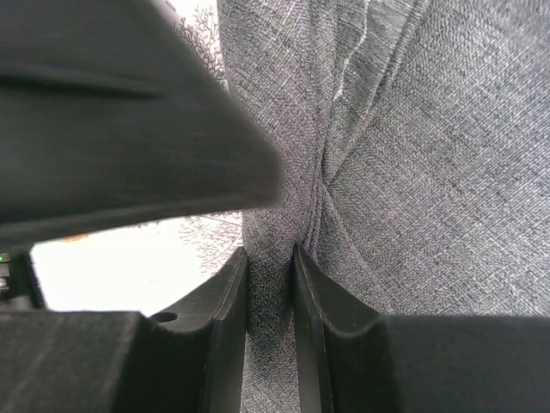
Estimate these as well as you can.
(1) The cloth seen at (401, 109) - right of the hand or not? Yes or no?
Solution: yes
(2) How far should I advance the hand so its fingertips are level with the cloth seen at (401, 109)? (Unit: mm) Roughly is fine. Just the number.
Solution: 32
